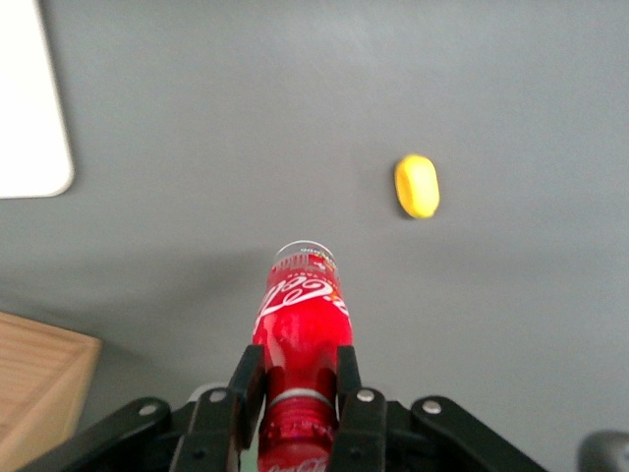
Q: Estimate the real-world distance between the tray @ (29,109) and the coke bottle @ (302,325).
A: 46 centimeters.
Q: Depth of the tray @ (29,109) from the viewer?
A: 43 centimeters.
Q: Depth of point (561,65) minus depth of the coke bottle @ (302,325)?
A: 35 centimeters.
Q: Point (175,446) or point (233,300), farther from camera?
A: Point (233,300).
Q: What's the distance from my viewpoint to point (519,170)?
A: 54 centimeters.
